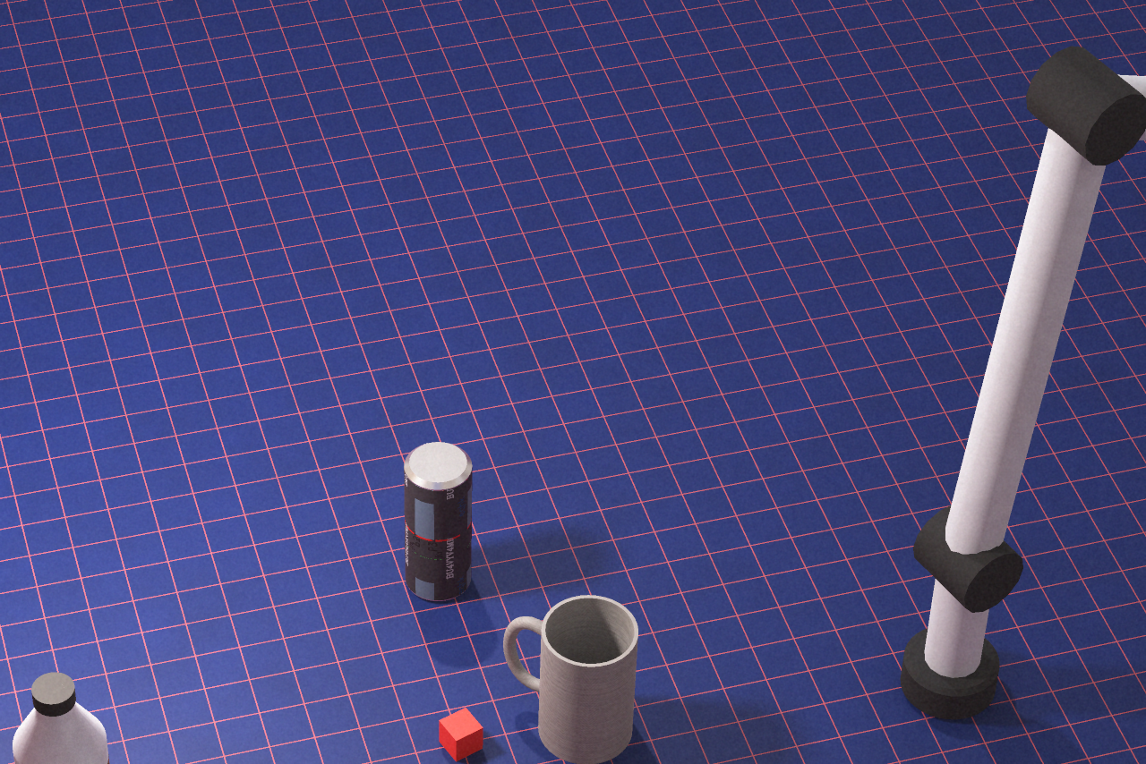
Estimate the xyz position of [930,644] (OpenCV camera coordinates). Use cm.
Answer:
(27.6, 20.3, 250.5)

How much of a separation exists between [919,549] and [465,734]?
0.371 meters

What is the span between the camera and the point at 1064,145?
2187mm

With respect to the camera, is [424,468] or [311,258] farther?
[311,258]

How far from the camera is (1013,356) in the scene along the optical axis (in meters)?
2.301

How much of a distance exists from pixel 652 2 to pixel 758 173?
27.8 cm

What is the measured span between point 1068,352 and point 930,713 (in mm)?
453

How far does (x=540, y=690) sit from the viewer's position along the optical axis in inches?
97.19

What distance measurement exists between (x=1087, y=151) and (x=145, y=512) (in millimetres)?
896

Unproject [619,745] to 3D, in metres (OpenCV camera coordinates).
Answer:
(0.035, 0.278, 2.483)

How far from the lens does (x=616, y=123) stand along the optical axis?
3056 mm

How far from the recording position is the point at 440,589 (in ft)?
8.488

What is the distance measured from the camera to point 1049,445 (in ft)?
9.035

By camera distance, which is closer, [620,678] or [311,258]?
[620,678]

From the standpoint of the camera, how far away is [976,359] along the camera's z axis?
2830 millimetres

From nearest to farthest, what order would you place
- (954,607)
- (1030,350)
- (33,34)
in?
(1030,350), (954,607), (33,34)

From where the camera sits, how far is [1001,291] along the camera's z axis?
2.897m

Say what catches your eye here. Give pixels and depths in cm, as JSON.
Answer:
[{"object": "mug", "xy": [582, 676], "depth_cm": 241.4}, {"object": "can", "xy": [438, 521], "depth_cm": 253.4}]
